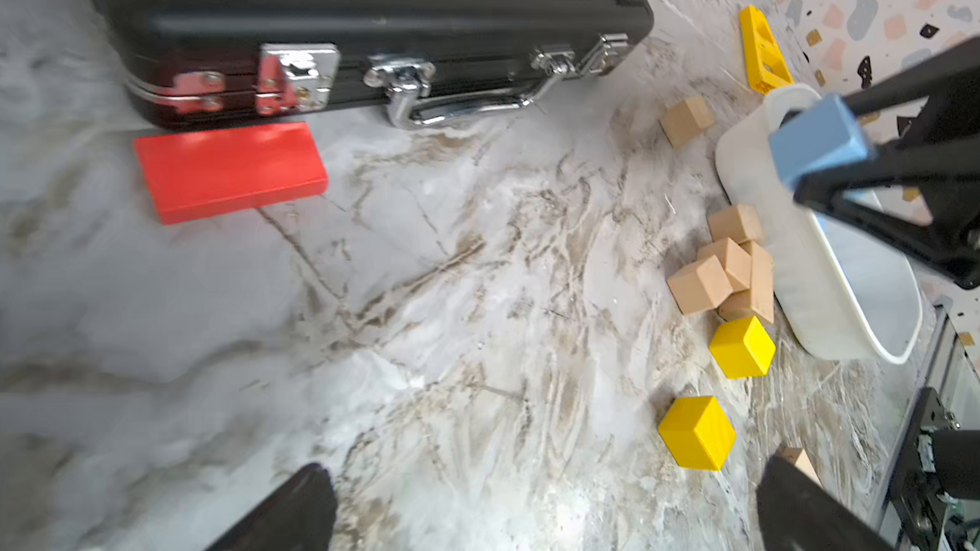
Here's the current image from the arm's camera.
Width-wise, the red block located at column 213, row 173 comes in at 1.2 in.
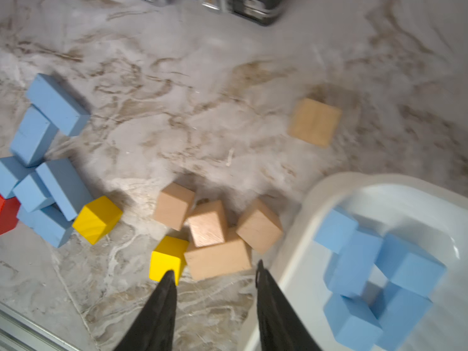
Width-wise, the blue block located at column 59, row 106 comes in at 1.2 in.
